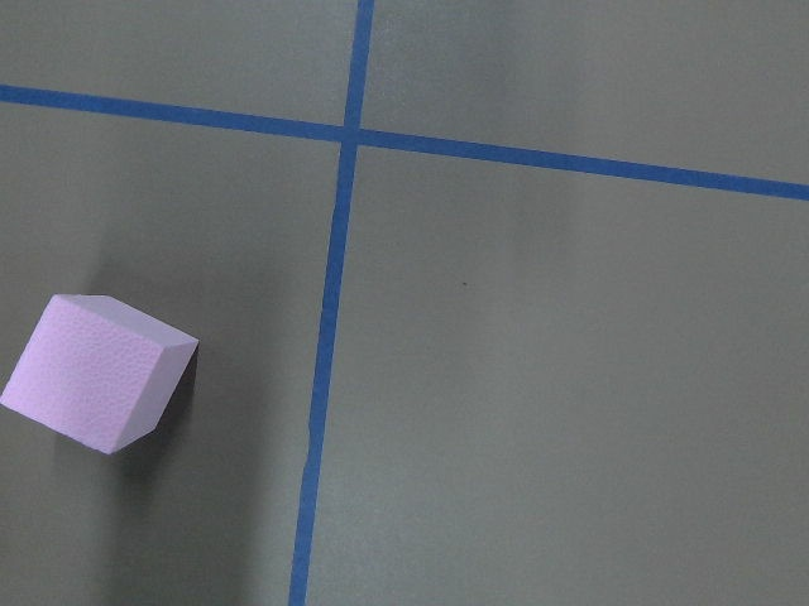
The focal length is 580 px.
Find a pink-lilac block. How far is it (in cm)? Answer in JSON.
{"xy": [95, 373], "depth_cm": 28.8}
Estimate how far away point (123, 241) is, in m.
0.353
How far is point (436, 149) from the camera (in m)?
0.365
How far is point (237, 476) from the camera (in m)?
0.355
